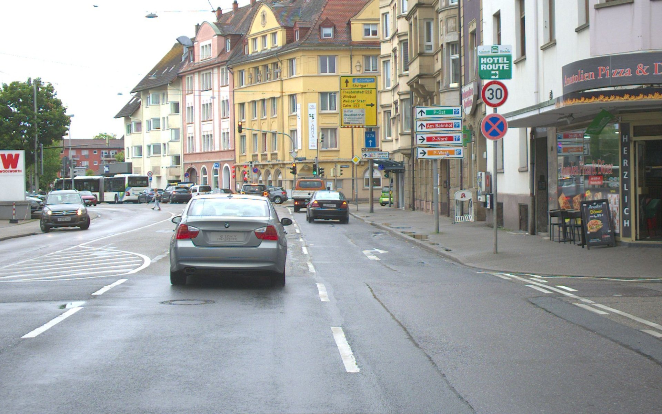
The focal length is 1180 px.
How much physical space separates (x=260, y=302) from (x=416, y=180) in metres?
52.8

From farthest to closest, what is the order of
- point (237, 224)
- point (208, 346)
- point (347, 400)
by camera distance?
point (237, 224) → point (208, 346) → point (347, 400)

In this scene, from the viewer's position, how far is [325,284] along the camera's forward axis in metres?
18.1

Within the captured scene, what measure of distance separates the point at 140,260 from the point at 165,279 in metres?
4.58

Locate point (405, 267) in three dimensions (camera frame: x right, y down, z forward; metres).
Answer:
(1.47, 1.23, 22.72)

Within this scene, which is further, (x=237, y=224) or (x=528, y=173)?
(x=528, y=173)

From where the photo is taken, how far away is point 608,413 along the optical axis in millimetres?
8047

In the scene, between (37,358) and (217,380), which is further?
(37,358)

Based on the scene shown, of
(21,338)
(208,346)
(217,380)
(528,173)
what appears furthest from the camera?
(528,173)

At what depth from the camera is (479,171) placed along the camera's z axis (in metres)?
45.9

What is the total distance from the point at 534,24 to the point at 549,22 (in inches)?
128

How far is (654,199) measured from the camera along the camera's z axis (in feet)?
84.8

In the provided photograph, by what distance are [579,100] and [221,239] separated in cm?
1208

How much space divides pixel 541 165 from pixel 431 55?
73.7 ft

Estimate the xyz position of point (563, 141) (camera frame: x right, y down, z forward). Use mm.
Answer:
(6166, -1589, 31007)

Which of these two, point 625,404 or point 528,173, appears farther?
point 528,173

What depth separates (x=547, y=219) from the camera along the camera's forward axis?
33.3 meters

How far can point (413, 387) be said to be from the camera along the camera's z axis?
8.97 meters

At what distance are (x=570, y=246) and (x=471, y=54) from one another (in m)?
21.4

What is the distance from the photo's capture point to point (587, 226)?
28.6m

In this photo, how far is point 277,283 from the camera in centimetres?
1727

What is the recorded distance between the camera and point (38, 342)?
1136 cm

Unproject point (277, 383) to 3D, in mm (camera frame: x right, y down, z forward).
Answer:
(-395, 1383, 9127)
